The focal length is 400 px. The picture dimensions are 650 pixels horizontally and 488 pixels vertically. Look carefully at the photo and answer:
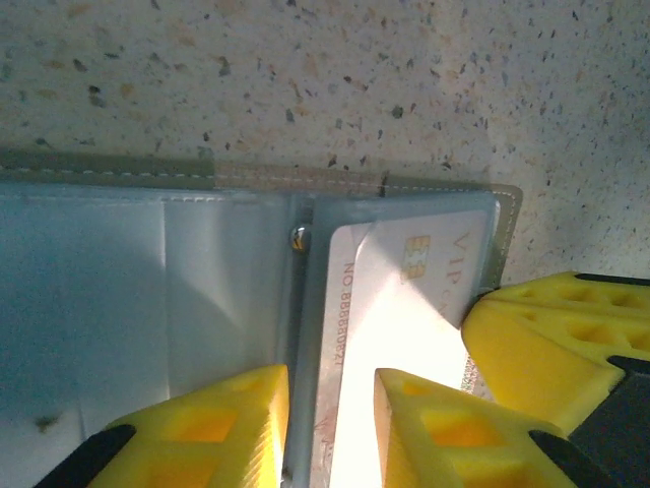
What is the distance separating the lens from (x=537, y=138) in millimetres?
135

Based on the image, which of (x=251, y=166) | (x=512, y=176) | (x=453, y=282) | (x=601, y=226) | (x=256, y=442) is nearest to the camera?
(x=256, y=442)

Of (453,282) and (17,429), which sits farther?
(453,282)

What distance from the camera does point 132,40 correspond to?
70 mm

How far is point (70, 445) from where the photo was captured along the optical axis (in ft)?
0.248

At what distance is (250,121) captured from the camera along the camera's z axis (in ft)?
0.277

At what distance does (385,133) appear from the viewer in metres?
0.103

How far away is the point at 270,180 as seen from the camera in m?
0.090

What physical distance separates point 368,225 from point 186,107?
0.045 m

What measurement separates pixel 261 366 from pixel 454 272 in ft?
0.191

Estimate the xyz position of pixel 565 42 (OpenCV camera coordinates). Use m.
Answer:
(0.079, -0.066, 0.129)

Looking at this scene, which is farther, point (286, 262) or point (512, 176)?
point (512, 176)

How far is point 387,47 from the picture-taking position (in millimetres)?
96

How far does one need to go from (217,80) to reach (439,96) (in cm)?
6.1

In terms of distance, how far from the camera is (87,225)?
2.58 inches

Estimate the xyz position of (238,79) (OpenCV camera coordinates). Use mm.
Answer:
(-18, -34, 81)

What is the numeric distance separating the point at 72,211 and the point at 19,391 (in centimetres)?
3.4

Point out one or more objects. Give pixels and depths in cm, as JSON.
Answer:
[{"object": "open card holder", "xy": [102, 285], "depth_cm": 6.9}, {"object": "credit card", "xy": [396, 315], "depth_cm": 10.3}]
